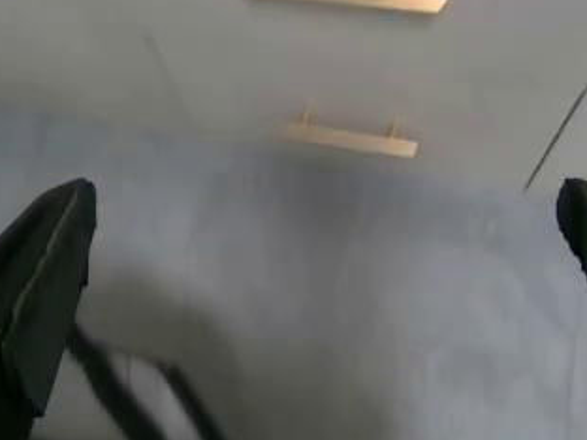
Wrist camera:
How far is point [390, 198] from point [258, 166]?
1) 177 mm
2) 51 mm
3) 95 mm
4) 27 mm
1)
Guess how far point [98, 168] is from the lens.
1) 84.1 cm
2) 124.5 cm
1)
